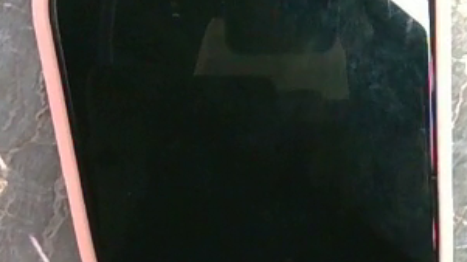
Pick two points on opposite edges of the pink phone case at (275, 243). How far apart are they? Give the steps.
Physical size ≈ 7.9 cm
Edge pixels: (83, 261), (452, 228)
Size in pixels = √((452 - 83)² + (261 - 228)²) = 370 px
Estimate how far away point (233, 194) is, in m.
0.138
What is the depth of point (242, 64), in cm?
12.9
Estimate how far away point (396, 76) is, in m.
0.132
